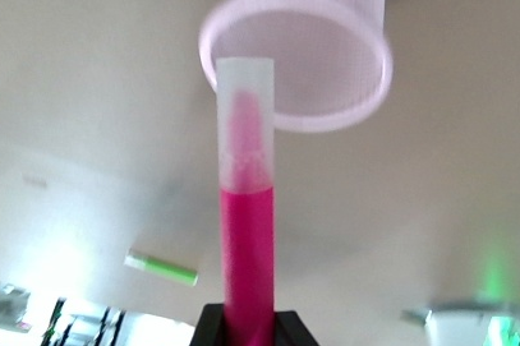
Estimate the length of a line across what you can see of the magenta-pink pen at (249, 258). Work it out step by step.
True span ~ 1.5 cm
Edge pixels: (222, 258), (273, 258)
Apparent span = 273 - 222 = 51 px
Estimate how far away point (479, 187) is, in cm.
48.3
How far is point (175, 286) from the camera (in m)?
0.95
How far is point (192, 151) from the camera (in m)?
0.50
